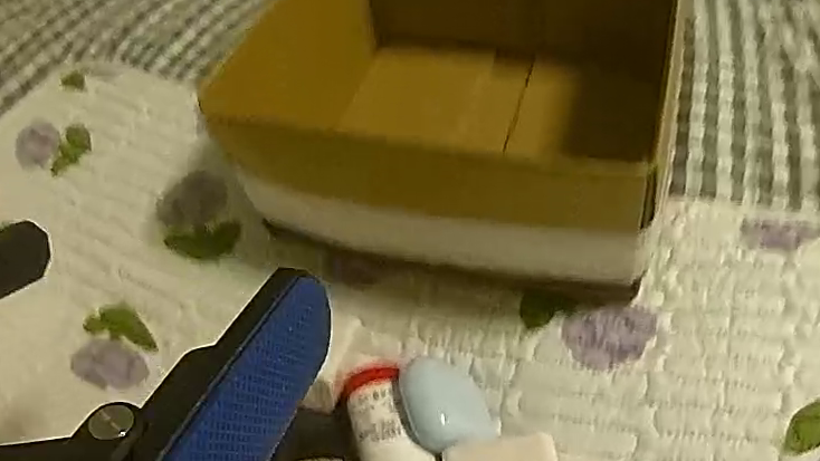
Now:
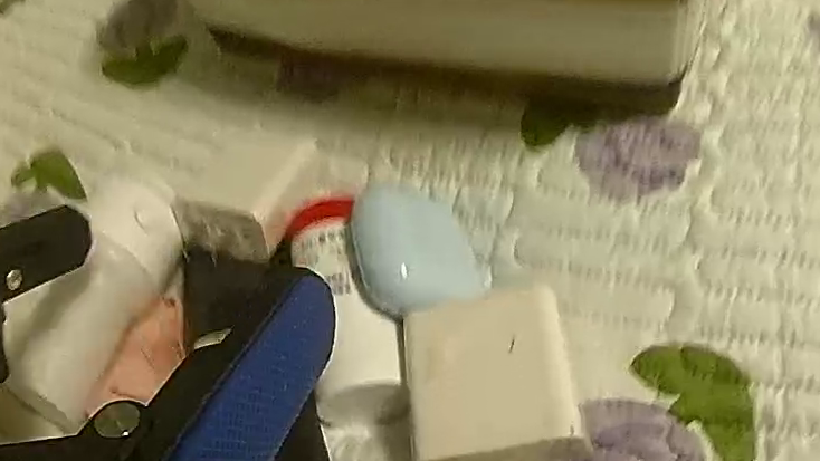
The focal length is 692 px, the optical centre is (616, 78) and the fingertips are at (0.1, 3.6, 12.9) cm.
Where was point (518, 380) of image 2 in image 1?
out of view
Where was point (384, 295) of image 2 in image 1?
[428, 436]
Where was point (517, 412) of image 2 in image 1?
out of view
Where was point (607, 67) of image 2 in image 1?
[584, 274]
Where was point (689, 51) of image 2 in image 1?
[647, 259]
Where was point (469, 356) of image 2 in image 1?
out of view
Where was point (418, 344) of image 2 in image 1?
out of view
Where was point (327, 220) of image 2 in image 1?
[378, 381]
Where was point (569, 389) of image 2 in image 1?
out of view
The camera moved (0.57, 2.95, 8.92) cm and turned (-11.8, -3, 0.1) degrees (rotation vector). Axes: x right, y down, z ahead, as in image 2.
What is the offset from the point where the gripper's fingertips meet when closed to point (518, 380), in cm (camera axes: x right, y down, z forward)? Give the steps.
Same point in image 1: out of view, so can't triangulate
Depth by eye ≈ 17.8 cm
Right of the camera ≈ -2.7 cm
Down from the camera ≈ 8.4 cm
From the fingertips = (right, down, depth) - fingertips = (-2.7, 8.4, 17.8) - (0.1, 3.6, 12.9) = (-2.8, 4.8, 4.9) cm
Would closing now pinch that exact spot? no
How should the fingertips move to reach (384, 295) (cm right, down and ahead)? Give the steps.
Same point in image 1: (428, 436)
Lens distortion: too large to triangulate
Depth by eye ≈ 19.6 cm
Right of the camera ≈ -7.1 cm
Down from the camera ≈ 6.6 cm
From the fingertips = (right, down, depth) - fingertips = (-7.1, 6.6, 19.6) - (0.1, 3.6, 12.9) = (-7.2, 3.0, 6.7) cm
Would closing now pinch that exact spot? no
